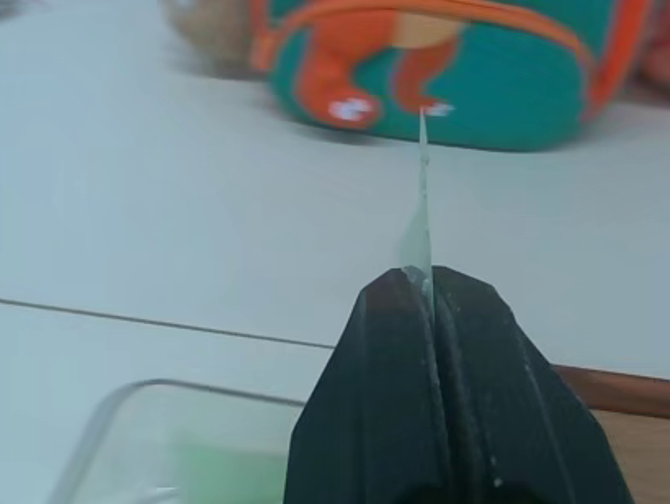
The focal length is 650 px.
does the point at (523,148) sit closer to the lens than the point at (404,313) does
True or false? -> False
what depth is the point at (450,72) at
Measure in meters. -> 0.356 m
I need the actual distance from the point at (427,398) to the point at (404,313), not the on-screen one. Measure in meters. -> 0.015 m
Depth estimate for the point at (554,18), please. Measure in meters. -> 0.341 m
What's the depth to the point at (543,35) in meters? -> 0.341 m
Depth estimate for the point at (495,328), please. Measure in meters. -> 0.076 m
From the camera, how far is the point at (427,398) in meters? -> 0.067 m
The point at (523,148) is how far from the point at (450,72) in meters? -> 0.070 m
